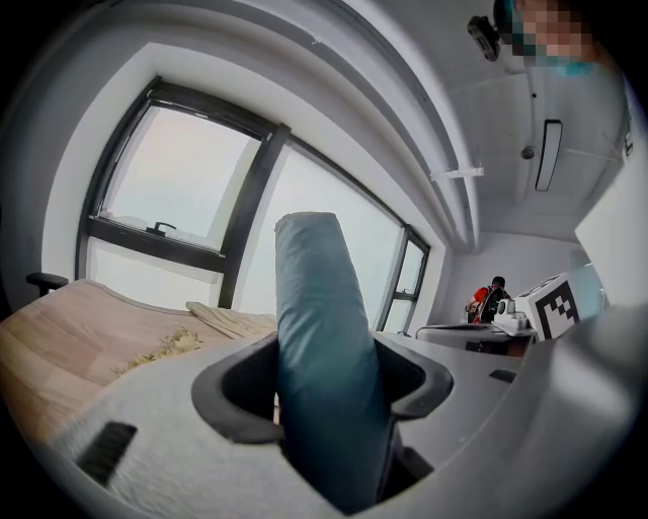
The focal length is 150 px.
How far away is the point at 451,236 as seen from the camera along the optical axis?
6.936 feet

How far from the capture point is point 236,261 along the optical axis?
0.745 metres

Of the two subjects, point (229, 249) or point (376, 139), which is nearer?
point (229, 249)

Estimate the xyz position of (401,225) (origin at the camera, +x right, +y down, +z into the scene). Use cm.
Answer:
(95.1, -40.4, 174.7)

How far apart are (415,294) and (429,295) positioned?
231 millimetres

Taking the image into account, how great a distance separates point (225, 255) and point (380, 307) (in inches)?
67.49

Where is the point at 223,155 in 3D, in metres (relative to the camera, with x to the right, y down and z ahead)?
(-0.575, -0.586, 0.681)

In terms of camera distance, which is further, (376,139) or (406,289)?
(406,289)

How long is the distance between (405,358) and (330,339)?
0.041 metres

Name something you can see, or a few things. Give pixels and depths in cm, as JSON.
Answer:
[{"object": "folded umbrella", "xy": [319, 335], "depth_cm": 8.0}]

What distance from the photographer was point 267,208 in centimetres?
89.3

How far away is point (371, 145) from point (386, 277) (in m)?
1.400

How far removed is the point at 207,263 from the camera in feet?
2.240

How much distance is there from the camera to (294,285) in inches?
4.01

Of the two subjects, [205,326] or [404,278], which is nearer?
[205,326]

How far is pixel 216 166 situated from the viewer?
2.219 ft

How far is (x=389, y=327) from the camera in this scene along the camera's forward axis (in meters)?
2.014

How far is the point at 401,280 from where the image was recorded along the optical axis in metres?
1.979
